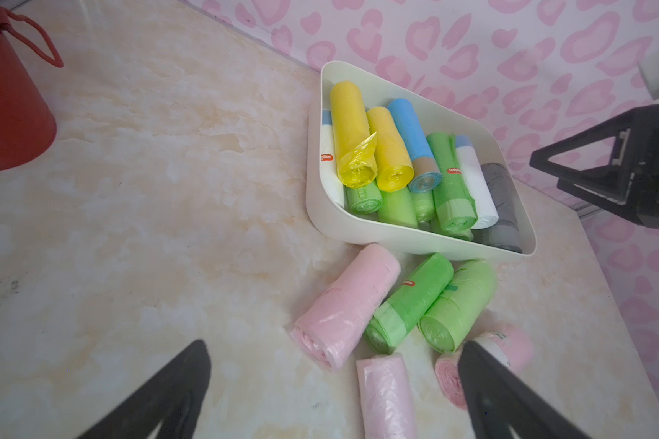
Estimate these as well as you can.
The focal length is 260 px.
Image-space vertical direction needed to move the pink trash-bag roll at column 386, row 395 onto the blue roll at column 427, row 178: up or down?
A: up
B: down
A
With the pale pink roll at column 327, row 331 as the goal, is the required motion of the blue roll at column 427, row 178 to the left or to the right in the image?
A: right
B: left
B
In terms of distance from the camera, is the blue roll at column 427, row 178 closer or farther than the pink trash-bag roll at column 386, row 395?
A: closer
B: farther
B
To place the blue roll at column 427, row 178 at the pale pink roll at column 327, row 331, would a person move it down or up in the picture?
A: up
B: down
B
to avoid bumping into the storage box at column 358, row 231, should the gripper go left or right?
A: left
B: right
A
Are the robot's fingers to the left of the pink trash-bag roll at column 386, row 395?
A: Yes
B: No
A
